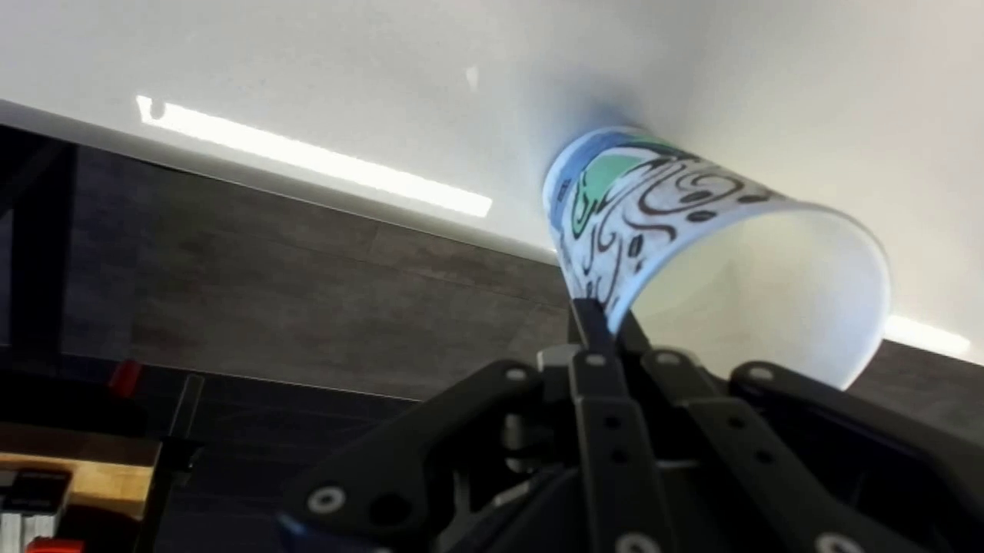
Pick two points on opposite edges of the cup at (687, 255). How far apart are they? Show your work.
Actual span ~ 12.7 cm
Edge pixels: (543, 196), (880, 336)
Span in the image = sqrt((880 - 543)**2 + (336 - 196)**2) = 365 px
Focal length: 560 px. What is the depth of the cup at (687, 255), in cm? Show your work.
Distance = focal length * actual span / span in the image = 560 * 12.7 / 365 = 19.5 cm
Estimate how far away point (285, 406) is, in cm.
155.9
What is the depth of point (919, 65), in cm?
23.8
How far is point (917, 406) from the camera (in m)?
1.905
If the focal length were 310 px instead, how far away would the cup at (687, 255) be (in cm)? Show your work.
Distance = focal length * actual span / span in the image = 310 * 12.7 / 365 = 10.8 cm
